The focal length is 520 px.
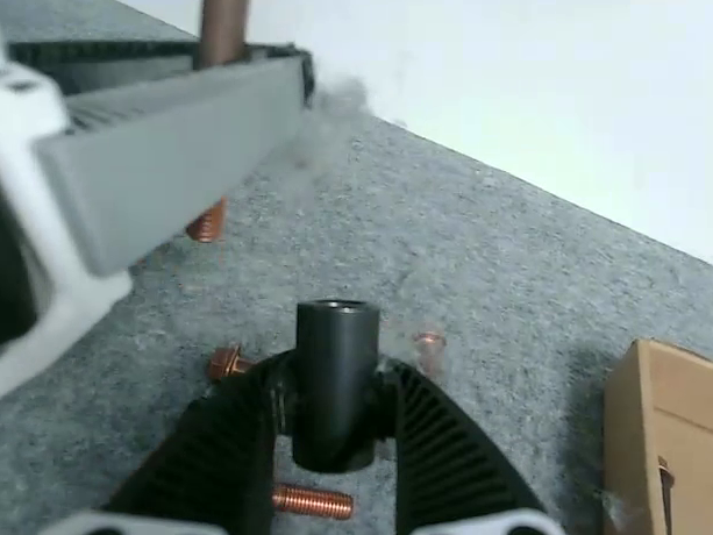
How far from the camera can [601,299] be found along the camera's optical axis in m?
0.345

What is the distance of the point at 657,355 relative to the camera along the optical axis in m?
0.259

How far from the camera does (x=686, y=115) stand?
0.369 meters

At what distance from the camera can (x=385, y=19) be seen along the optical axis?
0.430 m

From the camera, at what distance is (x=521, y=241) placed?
375mm

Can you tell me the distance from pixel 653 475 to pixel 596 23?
30.6cm

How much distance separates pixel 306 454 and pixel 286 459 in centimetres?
10.4

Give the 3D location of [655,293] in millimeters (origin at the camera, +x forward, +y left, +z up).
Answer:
(363, -208, -18)

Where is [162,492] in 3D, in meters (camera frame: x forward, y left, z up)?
(0.079, 0.029, -0.033)

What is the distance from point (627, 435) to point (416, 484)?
183 millimetres

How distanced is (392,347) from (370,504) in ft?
0.274

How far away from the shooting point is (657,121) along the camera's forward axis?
0.380m

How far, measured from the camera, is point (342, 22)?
448 mm

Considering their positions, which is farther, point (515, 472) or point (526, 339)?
point (526, 339)

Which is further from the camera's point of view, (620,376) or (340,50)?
(340,50)

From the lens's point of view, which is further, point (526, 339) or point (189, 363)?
point (526, 339)

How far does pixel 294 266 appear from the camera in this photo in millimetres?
302

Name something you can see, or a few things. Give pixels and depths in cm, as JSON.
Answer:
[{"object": "black sleeve", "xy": [336, 376], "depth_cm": 11.6}, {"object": "loose bolts", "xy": [311, 498], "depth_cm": 19.9}]
